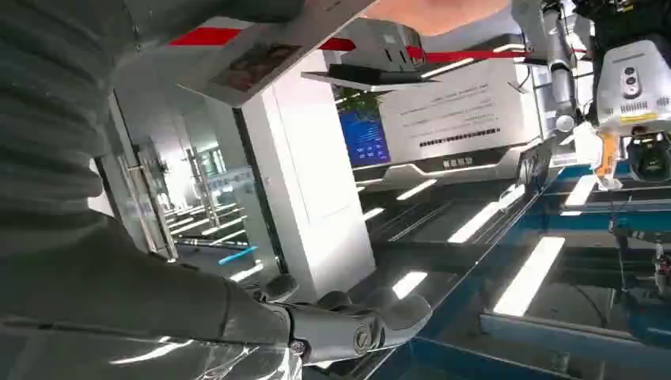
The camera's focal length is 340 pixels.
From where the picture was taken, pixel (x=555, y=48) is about 6 ft away.
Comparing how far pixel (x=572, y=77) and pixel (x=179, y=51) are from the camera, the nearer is pixel (x=572, y=77).
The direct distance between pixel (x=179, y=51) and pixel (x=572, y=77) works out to 11 ft.
